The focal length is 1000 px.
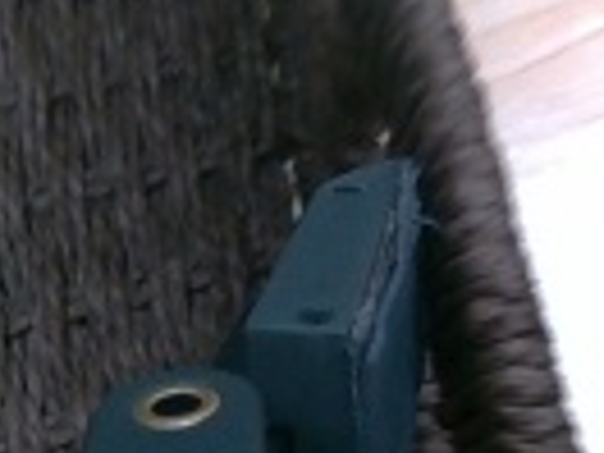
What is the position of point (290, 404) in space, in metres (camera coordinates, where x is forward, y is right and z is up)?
(0.079, -0.001, -0.014)

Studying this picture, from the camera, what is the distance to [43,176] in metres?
0.229

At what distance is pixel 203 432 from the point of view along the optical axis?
73mm

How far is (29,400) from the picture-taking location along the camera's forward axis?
0.211 meters

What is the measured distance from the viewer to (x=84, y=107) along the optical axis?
235 millimetres

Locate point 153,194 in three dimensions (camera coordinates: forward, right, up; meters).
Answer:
(0.227, -0.031, 0.007)

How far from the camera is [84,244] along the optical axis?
0.223m

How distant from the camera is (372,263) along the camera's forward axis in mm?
88

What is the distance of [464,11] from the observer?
0.254 metres

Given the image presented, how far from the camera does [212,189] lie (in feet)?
0.743

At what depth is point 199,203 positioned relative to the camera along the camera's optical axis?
22.5 centimetres
